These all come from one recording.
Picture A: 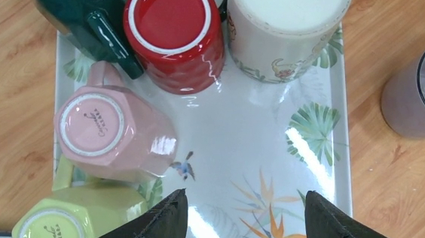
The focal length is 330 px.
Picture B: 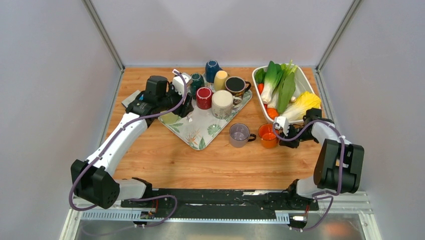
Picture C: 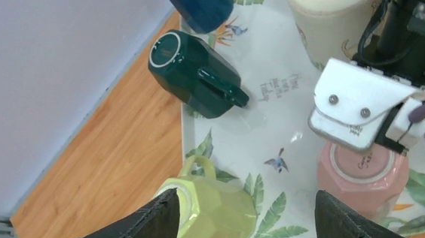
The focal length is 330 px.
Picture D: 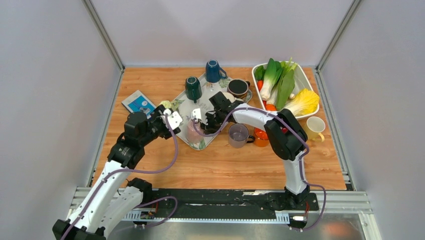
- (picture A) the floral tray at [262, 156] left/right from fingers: Right by 1.6 cm.
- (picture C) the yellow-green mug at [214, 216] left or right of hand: Left.
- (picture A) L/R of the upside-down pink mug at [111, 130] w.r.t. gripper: Left.
